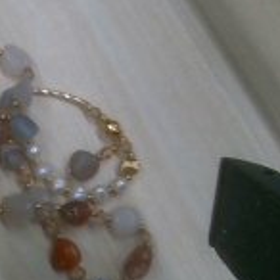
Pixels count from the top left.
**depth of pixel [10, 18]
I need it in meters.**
About 0.143 meters.

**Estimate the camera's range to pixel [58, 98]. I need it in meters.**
I'd say 0.141 meters.

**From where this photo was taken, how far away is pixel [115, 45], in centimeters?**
About 15.1 centimeters from the camera.

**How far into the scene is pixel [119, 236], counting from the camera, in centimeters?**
About 13.5 centimeters.

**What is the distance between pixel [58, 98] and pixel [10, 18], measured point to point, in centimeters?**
I get 3.4 centimeters.

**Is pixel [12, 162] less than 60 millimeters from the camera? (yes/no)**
No

